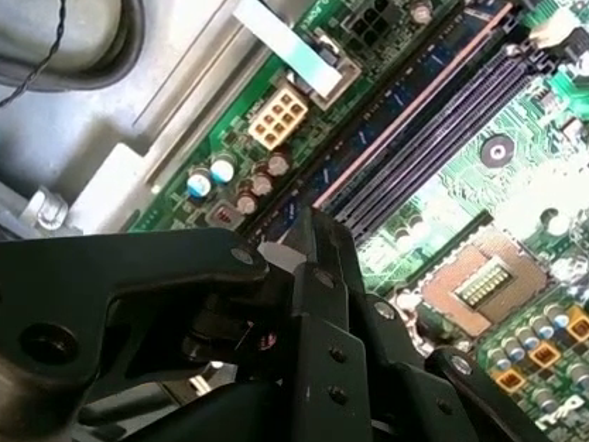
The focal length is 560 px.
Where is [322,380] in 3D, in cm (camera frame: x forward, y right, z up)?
(8.1, 0.4, -2.4)

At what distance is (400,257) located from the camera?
21.6 centimetres

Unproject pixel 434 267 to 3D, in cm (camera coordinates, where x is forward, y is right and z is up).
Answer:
(21.6, 5.4, -1.8)

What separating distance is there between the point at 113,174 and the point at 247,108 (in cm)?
5.6

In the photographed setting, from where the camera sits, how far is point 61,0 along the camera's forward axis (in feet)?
0.564

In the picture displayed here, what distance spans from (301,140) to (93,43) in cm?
7.9

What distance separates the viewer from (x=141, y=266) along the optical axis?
0.092 m

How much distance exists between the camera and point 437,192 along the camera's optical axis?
8.07 inches

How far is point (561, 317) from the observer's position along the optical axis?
220 millimetres

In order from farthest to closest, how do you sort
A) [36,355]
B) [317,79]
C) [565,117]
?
[565,117] > [317,79] > [36,355]

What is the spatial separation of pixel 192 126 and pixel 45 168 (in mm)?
61

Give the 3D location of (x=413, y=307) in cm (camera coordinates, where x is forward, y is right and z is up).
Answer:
(22.4, 4.8, -3.5)

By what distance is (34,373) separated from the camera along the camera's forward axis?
2.48 inches

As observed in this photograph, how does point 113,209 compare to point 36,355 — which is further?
point 113,209

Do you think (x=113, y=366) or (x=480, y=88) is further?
(x=480, y=88)

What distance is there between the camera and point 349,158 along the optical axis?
0.547ft

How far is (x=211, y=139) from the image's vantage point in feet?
0.639

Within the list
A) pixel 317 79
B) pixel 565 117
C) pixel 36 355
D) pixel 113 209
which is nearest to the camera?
pixel 36 355

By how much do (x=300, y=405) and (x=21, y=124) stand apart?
0.578ft

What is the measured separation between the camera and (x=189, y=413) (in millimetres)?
77

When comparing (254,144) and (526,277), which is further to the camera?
(526,277)

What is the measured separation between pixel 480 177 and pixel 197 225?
105 millimetres
